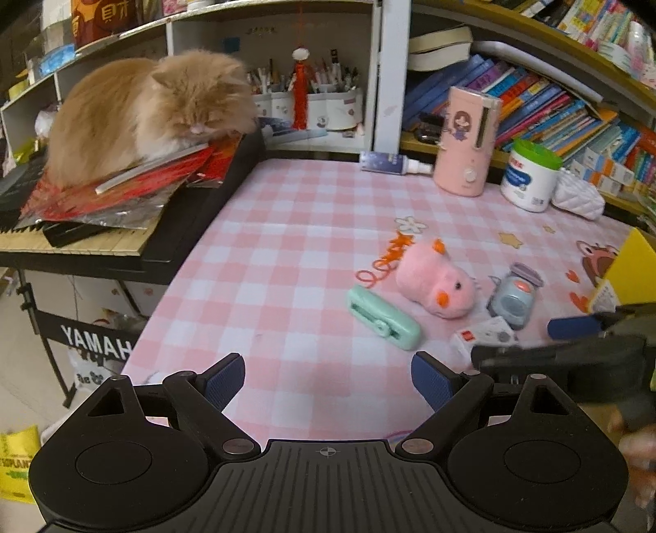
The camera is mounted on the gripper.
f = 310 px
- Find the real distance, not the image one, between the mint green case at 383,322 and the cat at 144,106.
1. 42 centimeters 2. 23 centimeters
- 1
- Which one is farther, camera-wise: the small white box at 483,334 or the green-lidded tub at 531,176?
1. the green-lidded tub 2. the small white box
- 1
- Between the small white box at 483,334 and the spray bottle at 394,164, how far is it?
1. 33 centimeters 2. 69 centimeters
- 1
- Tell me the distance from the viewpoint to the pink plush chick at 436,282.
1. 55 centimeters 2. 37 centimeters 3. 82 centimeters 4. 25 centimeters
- 4
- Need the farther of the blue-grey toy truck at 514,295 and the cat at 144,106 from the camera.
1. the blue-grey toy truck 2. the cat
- 2
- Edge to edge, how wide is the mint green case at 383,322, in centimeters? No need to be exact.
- 3 centimeters.
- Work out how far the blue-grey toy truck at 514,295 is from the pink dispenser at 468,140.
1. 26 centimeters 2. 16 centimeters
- 1
